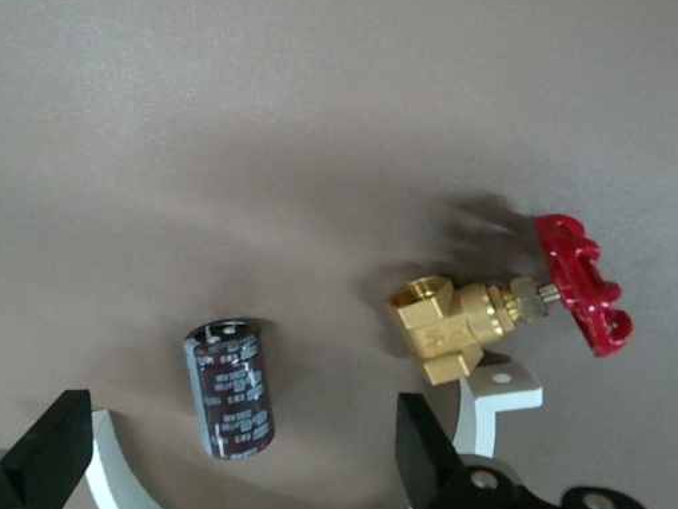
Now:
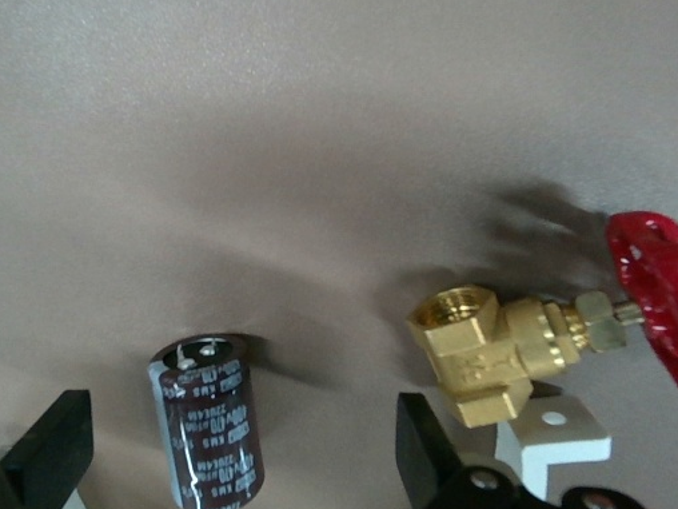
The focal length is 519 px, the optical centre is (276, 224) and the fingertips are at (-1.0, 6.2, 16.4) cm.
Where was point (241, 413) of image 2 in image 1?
[257, 376]
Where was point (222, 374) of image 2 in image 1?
[242, 346]
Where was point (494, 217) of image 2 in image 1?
[451, 221]
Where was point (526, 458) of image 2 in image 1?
[478, 407]
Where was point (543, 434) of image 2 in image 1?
[492, 389]
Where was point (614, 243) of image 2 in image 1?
[543, 240]
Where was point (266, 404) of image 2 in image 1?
[276, 370]
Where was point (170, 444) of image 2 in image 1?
[201, 401]
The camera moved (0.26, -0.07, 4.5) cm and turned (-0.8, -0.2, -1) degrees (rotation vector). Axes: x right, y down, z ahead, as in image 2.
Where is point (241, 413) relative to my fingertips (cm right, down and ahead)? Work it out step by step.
Same point in image 1: (257, 376)
Lens distortion: small
With the camera's turn undone = (257, 376) rotated by (0.8, 0.2, 1) degrees = (256, 368)
Disparity in y = 368 - 413 = -45 px
Pixels from centre = 368 - 224 = 144 px
Depth = (focal length * move down - pixels from centre * move ahead) / disparity = (519 * (-0.07) - 144 * 4.5) / (-45) = (-36.33 - 648) / (-45) = -684.33 / (-45) = 15.2 cm
Right of the camera = (x - centre x) * depth / focal length = (241 - 276) * 15.2 / 519 = -1.0 cm
Down from the camera = (y - centre y) * depth / focal length = (413 - 224) * 15.2 / 519 = 5.5 cm
Offset = (right, down, depth) - fingertips = (-1.0, 5.5, 15.2) - (-1.0, 6.2, 16.4) = (0.0, -0.7, -1.2) cm
Between the fingers? yes
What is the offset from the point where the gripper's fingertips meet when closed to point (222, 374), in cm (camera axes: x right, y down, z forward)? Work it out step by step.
Same point in image 1: (242, 346)
Lens distortion: small
With the camera's turn undone = (242, 346) rotated by (0.8, 0.2, 1) degrees = (242, 338)
Disparity in y = 338 - 374 = -36 px
Pixels from centre = 338 - 224 = 114 px
Depth = (focal length * move down - pixels from centre * move ahead) / disparity = (519 * (-0.07) - 114 * 4.5) / (-36) = (-36.33 - 513) / (-36) = -549.33 / (-36) = 15.3 cm
Right of the camera = (x - centre x) * depth / focal length = (222 - 276) * 15.3 / 519 = -1.6 cm
Down from the camera = (y - centre y) * depth / focal length = (374 - 224) * 15.3 / 519 = 4.4 cm
Offset = (right, down, depth) - fingertips = (-1.6, 4.4, 15.3) - (-1.0, 6.2, 16.4) = (-0.6, -1.8, -1.1) cm
Between the fingers? no
